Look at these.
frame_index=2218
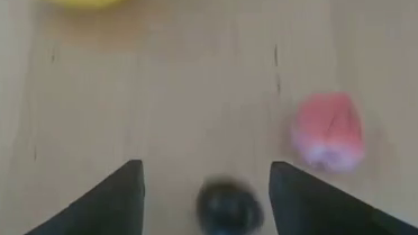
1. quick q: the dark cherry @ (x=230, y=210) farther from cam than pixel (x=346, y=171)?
no
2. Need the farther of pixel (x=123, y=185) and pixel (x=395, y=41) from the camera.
pixel (x=395, y=41)
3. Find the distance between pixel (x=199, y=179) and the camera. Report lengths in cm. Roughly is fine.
15
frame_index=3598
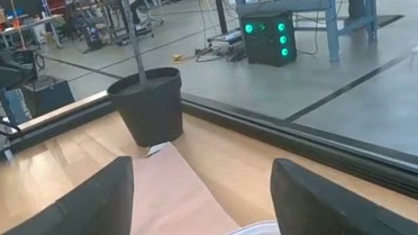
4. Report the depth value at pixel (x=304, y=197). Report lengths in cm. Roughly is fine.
9
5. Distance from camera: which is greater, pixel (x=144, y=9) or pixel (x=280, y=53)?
pixel (x=144, y=9)
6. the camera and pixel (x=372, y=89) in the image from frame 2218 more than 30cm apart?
no
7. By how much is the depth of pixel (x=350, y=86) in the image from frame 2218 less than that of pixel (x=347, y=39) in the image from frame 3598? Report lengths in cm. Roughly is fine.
362
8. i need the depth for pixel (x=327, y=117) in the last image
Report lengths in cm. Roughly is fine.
248
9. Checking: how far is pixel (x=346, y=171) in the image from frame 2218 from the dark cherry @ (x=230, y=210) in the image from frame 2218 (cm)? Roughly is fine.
6
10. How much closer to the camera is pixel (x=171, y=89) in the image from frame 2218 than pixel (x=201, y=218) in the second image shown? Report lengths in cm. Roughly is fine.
20
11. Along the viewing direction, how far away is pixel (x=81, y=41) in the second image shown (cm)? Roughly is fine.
448
